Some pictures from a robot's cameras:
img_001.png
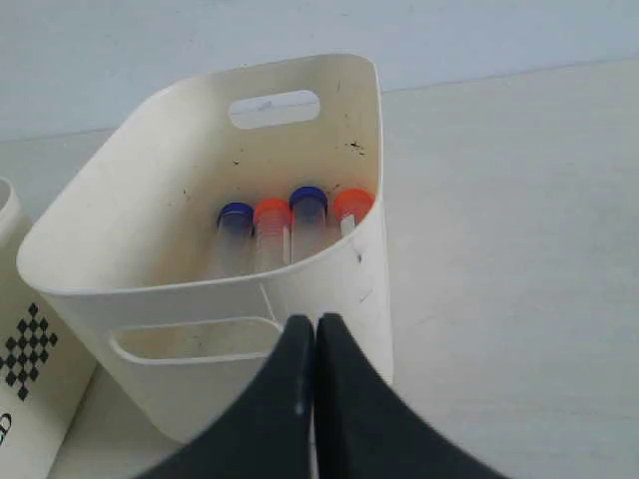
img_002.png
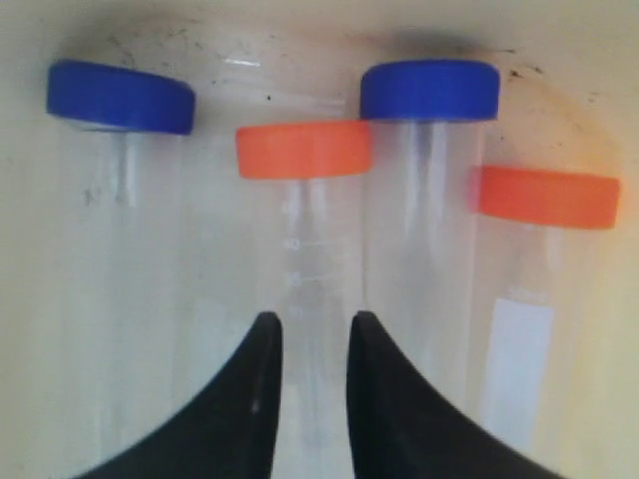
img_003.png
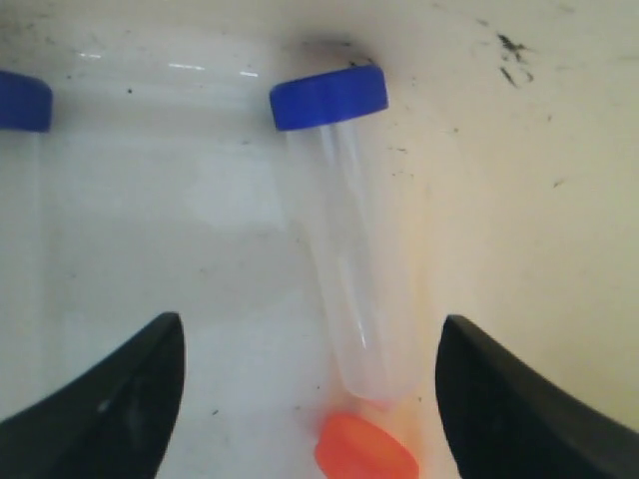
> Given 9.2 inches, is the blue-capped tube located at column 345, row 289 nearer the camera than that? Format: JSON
{"result": true}
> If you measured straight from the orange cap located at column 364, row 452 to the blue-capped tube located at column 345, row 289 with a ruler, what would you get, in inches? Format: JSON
{"result_in": 2.0}
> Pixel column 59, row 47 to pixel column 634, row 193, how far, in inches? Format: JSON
{"result_in": 5.7}
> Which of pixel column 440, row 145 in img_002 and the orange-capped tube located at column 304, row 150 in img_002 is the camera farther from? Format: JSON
{"result": "pixel column 440, row 145 in img_002"}
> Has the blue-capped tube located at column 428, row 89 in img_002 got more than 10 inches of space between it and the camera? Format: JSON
{"result": false}
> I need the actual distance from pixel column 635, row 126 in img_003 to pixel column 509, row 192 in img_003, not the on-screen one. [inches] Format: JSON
{"result_in": 1.5}
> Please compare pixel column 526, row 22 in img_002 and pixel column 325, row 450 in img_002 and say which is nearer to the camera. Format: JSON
{"result": "pixel column 526, row 22 in img_002"}
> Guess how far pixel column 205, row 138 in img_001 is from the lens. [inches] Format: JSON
{"result_in": 16.5}
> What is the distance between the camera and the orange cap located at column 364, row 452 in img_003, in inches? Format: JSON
{"result_in": 6.2}
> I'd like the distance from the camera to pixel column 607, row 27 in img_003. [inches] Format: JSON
{"result_in": 3.4}
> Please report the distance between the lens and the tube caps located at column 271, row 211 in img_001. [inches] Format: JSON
{"result_in": 17.0}
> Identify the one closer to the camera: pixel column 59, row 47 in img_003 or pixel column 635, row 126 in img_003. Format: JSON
{"result": "pixel column 635, row 126 in img_003"}
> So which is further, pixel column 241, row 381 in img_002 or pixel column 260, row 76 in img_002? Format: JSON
{"result": "pixel column 260, row 76 in img_002"}
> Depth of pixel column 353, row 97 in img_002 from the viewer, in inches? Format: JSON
{"result_in": 5.5}
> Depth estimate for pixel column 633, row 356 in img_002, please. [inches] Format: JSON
{"result_in": 4.8}
